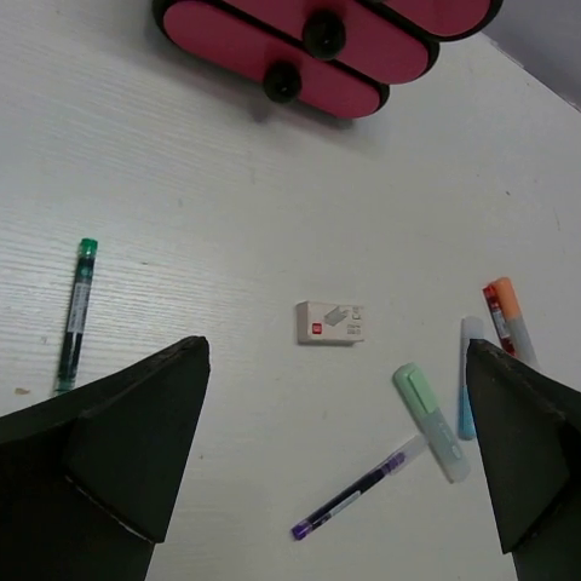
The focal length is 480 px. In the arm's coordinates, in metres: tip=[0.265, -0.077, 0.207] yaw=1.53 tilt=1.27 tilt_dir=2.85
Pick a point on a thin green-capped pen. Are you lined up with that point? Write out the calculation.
Thin green-capped pen: pixel (75, 314)
Where the gripper would land, going straight down: (152, 393)
Gap right in the picture ≈ -0.051 m
Gap up in the picture ≈ 0.042 m
Picture right, in the arm's axes = (cos(yaw), sin(yaw)) = (cos(1.53), sin(1.53)) = (0.041, 0.999)
Picture up, in the arm's axes = (-sin(yaw), cos(yaw)) = (-0.999, 0.041)
Move = gap right · picture right + gap up · picture up = -0.051 · (0.041, 0.999) + 0.042 · (-0.999, 0.041) = (-0.044, -0.049) m
New position = tip + move = (0.265, -0.077) + (-0.044, -0.049) = (0.221, -0.126) m
Distance to move = √((-0.044)² + (-0.049)²) = 0.066 m
Lined up (within 0.02 m)? 0.066 ≥ 0.02, so no
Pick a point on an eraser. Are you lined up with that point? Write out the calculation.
Eraser: pixel (331, 323)
Where the gripper would land, going straight down: (152, 393)
Gap right in the picture ≈ 0.122 m
Gap up in the picture ≈ 0.060 m
Picture right, in the arm's axes = (cos(yaw), sin(yaw)) = (cos(1.53), sin(1.53)) = (0.041, 0.999)
Picture up, in the arm's axes = (-sin(yaw), cos(yaw)) = (-0.999, 0.041)
Move = gap right · picture right + gap up · picture up = 0.122 · (0.041, 0.999) + 0.060 · (-0.999, 0.041) = (-0.055, 0.124) m
New position = tip + move = (0.265, -0.077) + (-0.055, 0.124) = (0.210, 0.047) m
Distance to move = √((-0.055)² + 0.124²) = 0.136 m
Lined up (within 0.02 m)? 0.136 ≥ 0.02, so no
